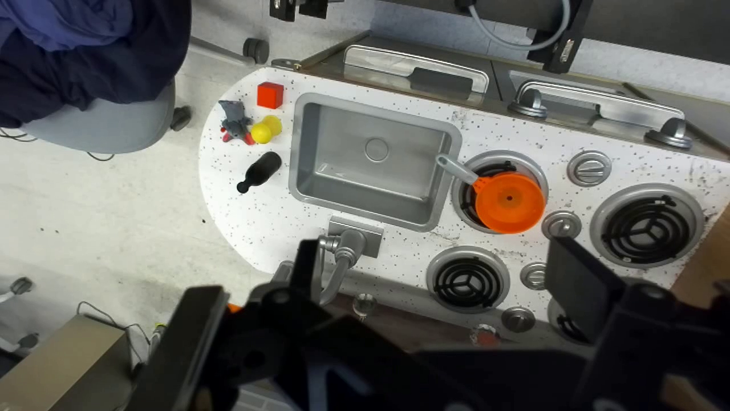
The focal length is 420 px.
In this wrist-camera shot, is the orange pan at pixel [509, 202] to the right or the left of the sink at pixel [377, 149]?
right
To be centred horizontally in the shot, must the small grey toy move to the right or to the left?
right
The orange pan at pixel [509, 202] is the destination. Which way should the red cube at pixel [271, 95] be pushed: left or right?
right
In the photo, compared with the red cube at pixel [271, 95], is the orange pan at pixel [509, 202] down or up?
down
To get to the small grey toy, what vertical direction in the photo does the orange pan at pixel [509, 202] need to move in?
up
